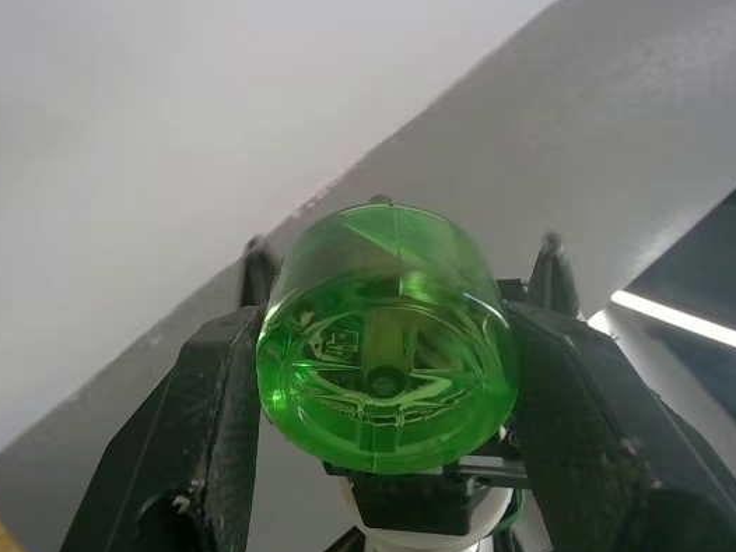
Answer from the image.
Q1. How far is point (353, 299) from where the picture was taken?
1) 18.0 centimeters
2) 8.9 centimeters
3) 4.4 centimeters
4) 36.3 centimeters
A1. 2

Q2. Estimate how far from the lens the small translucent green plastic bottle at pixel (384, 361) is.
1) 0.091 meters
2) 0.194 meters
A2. 1

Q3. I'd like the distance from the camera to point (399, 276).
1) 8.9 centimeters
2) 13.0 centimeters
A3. 1

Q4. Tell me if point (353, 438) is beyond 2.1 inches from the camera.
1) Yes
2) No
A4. 1

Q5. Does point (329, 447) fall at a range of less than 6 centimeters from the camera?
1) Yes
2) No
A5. 2

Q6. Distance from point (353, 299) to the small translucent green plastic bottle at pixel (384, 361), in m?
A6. 0.011 meters

